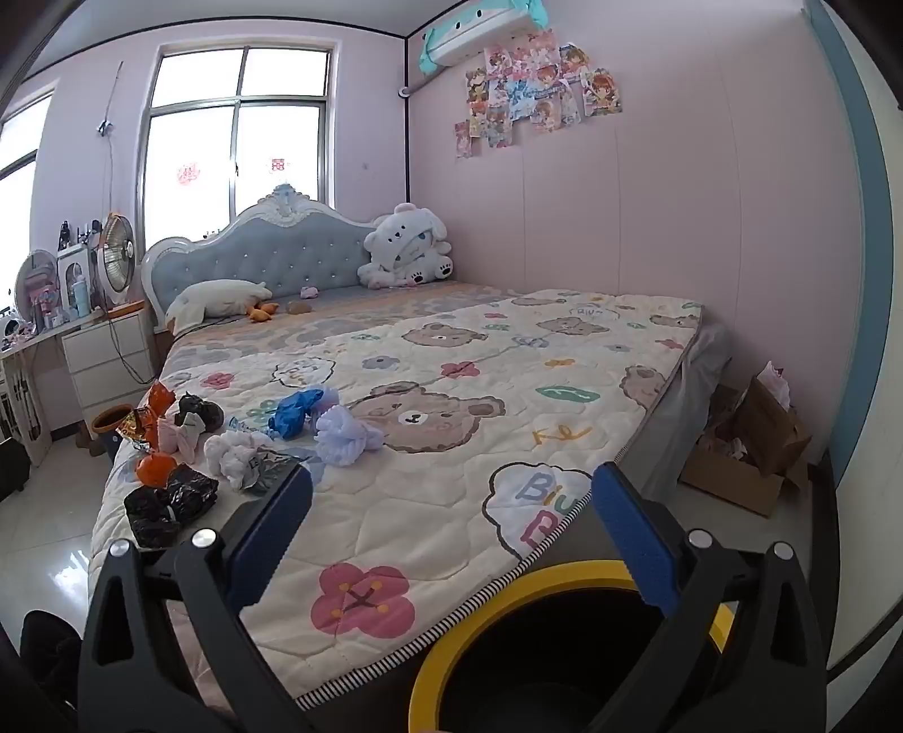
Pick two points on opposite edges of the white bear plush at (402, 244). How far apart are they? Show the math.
Physical span ≈ 55.8 cm
Edge pixels: (365, 248), (444, 240)
Span in pixels = √((444 - 365)² + (248 - 240)²) = 79 px
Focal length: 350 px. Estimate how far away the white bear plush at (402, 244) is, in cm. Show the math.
Depth = focal length · physical span / span in pixels = 350 · 55.8 / 79 = 247.2 cm
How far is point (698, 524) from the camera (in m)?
0.857
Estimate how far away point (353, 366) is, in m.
0.732
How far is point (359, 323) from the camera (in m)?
1.300
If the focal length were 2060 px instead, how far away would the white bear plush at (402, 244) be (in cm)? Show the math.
Depth = focal length · physical span / span in pixels = 2060 · 55.8 / 79 = 1455.0 cm
